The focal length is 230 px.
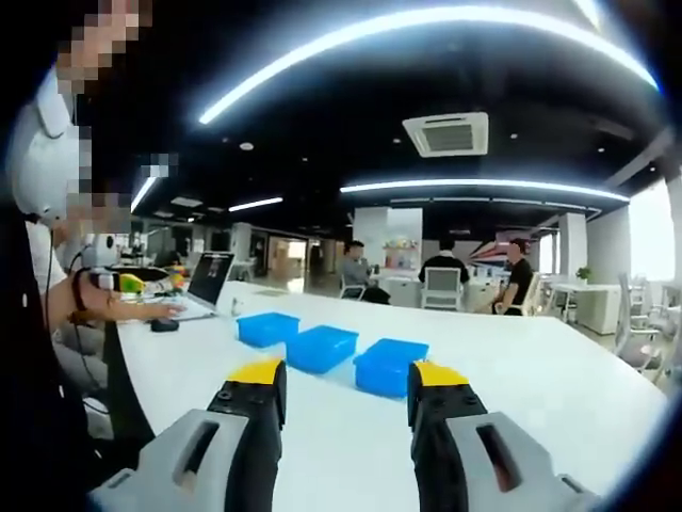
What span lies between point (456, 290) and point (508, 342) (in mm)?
2091

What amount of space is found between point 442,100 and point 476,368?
2311mm

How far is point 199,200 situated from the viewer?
456.4 cm

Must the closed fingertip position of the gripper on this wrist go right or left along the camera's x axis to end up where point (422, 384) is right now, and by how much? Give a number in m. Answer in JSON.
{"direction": "right", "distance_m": 0.021}

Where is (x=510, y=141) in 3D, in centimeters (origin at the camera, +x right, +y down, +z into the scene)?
(204.4, -144.2, 195.1)

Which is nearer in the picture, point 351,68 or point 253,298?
point 253,298

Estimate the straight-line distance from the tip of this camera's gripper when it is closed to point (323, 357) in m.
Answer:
0.337

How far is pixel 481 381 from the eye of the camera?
0.361 m

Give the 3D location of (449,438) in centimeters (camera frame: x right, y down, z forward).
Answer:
(3.0, 5.3, 4.5)

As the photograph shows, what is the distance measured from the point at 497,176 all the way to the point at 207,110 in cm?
423.4

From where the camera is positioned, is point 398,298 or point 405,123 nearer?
point 405,123

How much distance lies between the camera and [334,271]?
14.816 feet

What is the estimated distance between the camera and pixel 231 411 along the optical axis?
61 millimetres

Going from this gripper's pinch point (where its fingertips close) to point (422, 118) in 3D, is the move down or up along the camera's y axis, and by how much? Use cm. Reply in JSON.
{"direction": "up", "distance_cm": 146.3}

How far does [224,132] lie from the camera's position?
2459 mm

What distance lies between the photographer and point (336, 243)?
4.575 meters

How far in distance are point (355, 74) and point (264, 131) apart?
60.82 inches

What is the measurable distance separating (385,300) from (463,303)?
109.2cm

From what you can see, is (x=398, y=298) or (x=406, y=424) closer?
(x=406, y=424)

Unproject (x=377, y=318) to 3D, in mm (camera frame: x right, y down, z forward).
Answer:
(137, 259, 935)

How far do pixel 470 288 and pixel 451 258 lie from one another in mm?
584

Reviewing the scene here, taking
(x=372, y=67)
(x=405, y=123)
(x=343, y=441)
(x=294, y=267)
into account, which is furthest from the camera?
(x=294, y=267)

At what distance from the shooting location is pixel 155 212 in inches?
154.24

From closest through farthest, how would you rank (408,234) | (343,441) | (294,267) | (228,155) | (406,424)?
(343,441), (406,424), (228,155), (408,234), (294,267)

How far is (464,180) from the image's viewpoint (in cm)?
326.0

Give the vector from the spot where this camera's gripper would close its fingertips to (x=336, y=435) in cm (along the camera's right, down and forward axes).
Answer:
(-2.4, 18.7, 11.0)

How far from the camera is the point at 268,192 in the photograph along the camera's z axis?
467.4 cm
